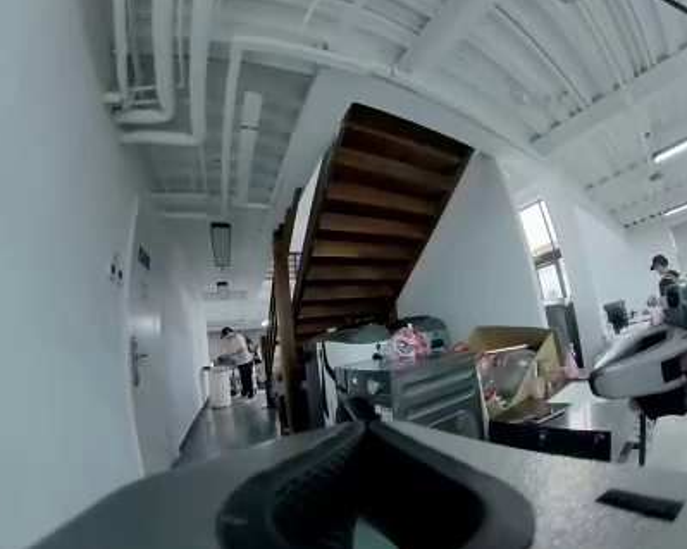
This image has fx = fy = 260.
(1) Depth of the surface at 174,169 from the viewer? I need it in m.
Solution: Approximately 2.004 m
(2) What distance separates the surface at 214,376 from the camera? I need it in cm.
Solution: Approximately 468.8 cm
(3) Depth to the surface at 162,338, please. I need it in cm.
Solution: Approximately 229.0 cm
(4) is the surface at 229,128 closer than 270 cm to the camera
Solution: Yep
